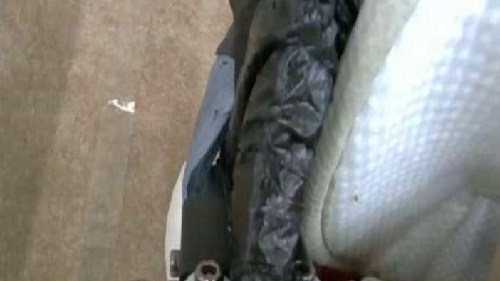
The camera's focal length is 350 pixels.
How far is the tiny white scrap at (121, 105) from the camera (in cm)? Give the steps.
Physical size ≈ 4.1 cm
Edge pixels: (108, 104), (135, 107)
Size in the image = sqrt((135 - 108)^2 + (107 - 104)^2) = 27 px
Depth = focal length * physical size / size in the image = 350 * 4.1 / 27 = 53.1 cm
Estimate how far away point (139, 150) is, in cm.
52.9
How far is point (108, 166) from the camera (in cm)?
51.2
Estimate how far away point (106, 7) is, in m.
0.599
